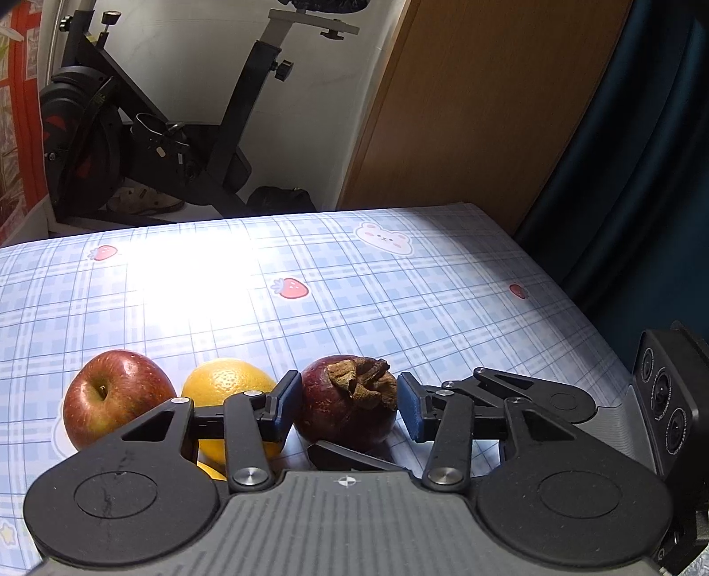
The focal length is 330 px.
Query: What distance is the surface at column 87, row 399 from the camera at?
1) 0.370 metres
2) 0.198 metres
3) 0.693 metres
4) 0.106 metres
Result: 4) 0.106 metres
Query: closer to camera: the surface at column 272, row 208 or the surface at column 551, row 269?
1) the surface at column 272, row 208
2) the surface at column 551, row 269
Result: 2) the surface at column 551, row 269
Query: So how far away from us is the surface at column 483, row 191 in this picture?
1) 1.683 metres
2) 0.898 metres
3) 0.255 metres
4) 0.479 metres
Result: 4) 0.479 metres
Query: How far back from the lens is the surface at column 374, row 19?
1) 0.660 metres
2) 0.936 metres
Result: 1) 0.660 metres
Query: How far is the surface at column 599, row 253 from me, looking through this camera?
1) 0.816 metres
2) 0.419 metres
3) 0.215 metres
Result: 2) 0.419 metres
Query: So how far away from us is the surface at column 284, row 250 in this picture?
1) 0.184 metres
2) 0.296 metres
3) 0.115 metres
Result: 2) 0.296 metres
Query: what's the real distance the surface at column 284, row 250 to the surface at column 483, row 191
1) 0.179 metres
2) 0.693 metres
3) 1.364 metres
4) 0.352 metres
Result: 4) 0.352 metres
